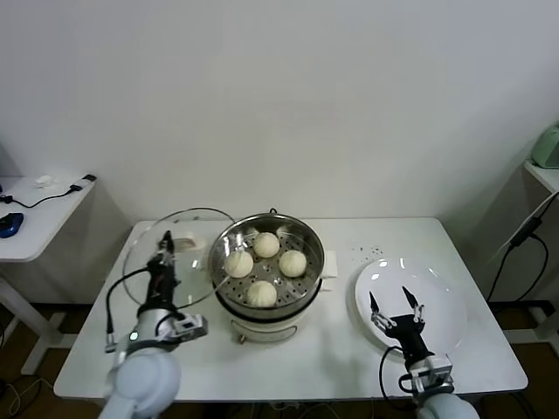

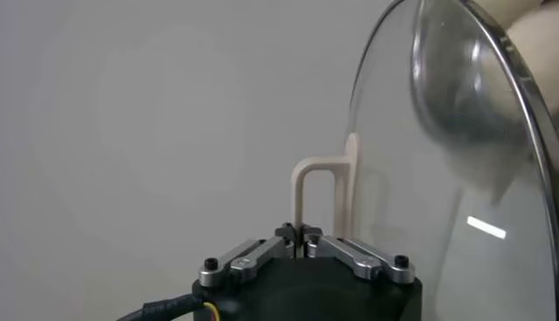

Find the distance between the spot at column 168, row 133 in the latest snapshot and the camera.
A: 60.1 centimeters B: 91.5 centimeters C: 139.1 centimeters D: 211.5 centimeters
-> A
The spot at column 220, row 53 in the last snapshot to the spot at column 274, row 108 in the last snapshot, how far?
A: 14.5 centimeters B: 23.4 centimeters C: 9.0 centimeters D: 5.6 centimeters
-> A
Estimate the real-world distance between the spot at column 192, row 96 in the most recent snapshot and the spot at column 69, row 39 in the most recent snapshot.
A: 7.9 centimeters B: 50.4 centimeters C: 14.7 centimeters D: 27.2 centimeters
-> D
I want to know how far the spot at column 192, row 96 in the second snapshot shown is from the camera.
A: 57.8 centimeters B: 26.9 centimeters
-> A
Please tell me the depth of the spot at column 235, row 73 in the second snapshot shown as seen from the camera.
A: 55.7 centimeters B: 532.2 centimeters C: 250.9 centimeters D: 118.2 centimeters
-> A
